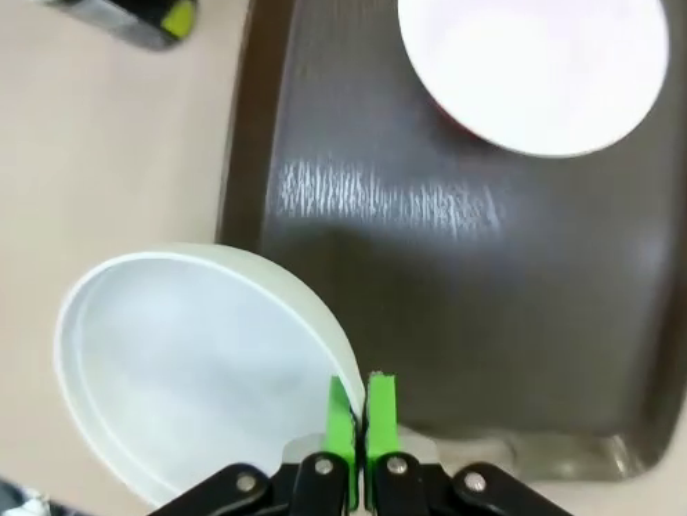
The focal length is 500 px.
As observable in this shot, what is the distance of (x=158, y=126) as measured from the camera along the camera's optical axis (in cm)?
28.3

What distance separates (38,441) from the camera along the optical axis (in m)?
0.324

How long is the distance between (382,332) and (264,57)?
0.168 meters

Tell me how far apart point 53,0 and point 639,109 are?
0.235 metres

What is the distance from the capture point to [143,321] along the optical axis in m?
0.177

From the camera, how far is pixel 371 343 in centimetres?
28.6

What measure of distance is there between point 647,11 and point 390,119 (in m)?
0.150

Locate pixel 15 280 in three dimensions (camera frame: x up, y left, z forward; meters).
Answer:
(-0.014, 0.234, 0.305)

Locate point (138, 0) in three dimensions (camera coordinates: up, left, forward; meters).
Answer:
(0.125, 0.099, 0.208)

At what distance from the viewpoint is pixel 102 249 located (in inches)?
11.65

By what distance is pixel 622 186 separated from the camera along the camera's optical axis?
261mm

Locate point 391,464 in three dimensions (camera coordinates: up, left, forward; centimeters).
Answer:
(-4.8, -1.1, 11.0)

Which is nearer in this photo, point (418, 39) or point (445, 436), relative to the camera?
point (418, 39)

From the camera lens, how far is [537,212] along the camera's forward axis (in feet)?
0.877

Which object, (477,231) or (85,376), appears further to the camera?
(477,231)

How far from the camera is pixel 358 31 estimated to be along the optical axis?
0.863ft

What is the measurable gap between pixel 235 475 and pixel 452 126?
0.715ft

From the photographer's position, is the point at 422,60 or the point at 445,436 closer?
the point at 422,60

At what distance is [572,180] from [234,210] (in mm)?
189

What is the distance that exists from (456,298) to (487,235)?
0.128 ft

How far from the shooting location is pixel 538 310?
27.5 centimetres
